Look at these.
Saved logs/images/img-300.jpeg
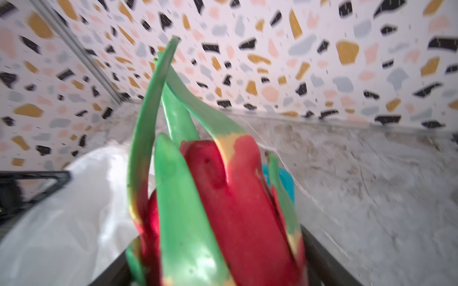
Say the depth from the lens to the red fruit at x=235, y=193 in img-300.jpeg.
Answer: Around 71 mm
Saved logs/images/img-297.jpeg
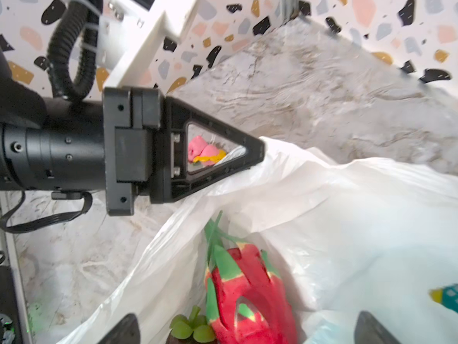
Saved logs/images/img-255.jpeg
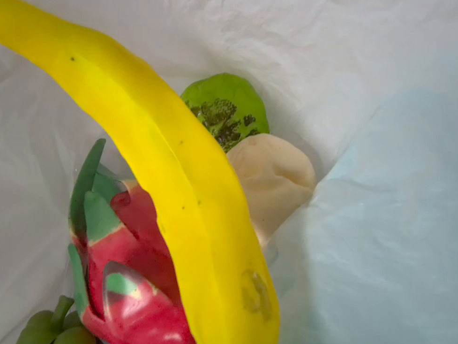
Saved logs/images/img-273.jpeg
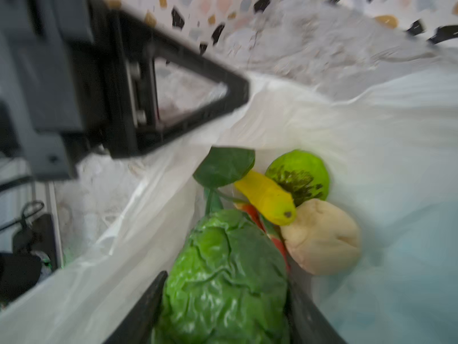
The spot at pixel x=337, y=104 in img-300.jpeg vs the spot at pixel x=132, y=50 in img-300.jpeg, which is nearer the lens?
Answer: The spot at pixel x=337, y=104 in img-300.jpeg
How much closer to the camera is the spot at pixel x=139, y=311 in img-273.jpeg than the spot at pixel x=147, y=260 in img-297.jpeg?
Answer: 114 mm
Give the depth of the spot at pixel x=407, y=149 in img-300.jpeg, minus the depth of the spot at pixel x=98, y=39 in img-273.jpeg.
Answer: 334 mm
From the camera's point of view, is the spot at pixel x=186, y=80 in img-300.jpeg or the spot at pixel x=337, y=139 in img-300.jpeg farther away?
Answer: The spot at pixel x=186, y=80 in img-300.jpeg
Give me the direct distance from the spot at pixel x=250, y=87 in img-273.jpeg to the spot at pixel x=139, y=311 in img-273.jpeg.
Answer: Around 125 mm
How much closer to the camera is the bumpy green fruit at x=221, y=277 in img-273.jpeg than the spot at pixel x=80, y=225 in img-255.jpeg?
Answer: 124 mm
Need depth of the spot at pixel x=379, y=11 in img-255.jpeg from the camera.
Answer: Around 110 mm
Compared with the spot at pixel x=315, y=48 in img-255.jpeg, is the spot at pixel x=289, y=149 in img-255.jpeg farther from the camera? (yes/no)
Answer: Yes
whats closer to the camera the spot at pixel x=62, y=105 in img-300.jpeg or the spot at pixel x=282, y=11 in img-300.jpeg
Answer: The spot at pixel x=282, y=11 in img-300.jpeg
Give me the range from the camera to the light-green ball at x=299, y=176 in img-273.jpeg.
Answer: Around 221 mm
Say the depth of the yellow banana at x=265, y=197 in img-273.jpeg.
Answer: Around 187 mm
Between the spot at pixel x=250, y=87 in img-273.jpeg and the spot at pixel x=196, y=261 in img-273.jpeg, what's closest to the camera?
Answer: The spot at pixel x=196, y=261 in img-273.jpeg
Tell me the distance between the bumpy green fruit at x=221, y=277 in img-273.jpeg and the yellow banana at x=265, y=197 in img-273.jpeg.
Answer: Around 122 mm
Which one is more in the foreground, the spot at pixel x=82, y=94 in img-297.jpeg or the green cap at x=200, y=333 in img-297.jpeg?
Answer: The spot at pixel x=82, y=94 in img-297.jpeg
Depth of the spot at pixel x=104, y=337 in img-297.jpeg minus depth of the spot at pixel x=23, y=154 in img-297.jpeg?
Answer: Around -73 mm
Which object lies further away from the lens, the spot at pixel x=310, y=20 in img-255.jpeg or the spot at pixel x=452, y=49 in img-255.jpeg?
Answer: The spot at pixel x=310, y=20 in img-255.jpeg
